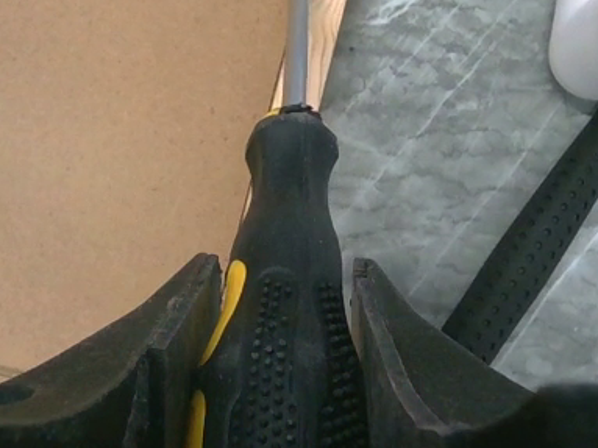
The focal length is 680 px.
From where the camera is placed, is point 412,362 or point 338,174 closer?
point 412,362

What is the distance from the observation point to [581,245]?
24.2cm

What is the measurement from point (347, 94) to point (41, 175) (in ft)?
0.341

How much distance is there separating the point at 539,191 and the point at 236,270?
144 millimetres

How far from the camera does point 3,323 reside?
20.9 cm

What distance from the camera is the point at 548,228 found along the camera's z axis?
0.226 meters

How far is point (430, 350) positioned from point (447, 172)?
15.4cm

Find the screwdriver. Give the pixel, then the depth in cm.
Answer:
(286, 183), 13.6 cm

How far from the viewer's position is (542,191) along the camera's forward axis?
0.759ft

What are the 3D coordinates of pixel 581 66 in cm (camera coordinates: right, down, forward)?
(9.1, -5.1, 21.4)

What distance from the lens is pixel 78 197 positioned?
21.2cm

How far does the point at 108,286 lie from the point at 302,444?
0.418 feet

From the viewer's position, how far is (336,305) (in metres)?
0.119

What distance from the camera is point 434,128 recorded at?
0.777 ft

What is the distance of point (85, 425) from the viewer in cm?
6.5

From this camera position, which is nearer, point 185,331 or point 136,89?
point 185,331

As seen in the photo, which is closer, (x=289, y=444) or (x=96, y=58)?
(x=289, y=444)

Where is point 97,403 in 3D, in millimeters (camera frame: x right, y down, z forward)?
(-21, 18, 71)
